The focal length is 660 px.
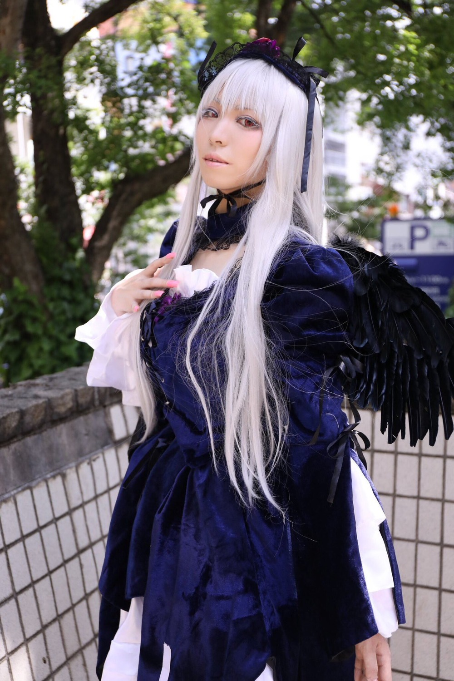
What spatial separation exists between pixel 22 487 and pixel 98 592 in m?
0.54

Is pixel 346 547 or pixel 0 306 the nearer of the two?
pixel 346 547

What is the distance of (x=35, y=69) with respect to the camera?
358 cm

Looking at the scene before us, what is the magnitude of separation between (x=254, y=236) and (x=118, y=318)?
0.40m

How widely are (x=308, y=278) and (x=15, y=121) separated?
3.26 metres

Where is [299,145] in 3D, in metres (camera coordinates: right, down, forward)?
(0.17, -0.45, 1.52)

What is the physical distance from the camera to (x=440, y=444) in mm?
1993

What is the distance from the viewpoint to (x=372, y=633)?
4.20ft

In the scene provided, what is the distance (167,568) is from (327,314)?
632mm

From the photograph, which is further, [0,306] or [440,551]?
[0,306]

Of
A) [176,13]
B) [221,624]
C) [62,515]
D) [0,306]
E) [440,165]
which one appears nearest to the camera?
[221,624]

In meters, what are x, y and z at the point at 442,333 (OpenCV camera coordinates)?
(0.46, -0.02, 1.41)

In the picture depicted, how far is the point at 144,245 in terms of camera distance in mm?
8992

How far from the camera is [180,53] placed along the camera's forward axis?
4.54 metres

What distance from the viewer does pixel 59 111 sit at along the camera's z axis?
3.81 m

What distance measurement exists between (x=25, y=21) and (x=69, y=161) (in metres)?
0.83

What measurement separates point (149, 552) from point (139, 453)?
234 mm

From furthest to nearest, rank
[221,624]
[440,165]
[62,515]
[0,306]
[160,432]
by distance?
[440,165], [0,306], [62,515], [160,432], [221,624]

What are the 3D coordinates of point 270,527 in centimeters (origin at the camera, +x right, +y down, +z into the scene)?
(9, 39, 136)

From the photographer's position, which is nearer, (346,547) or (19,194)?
(346,547)

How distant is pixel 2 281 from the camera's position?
3822 mm

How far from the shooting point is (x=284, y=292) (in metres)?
1.37

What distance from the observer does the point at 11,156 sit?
3.52 metres
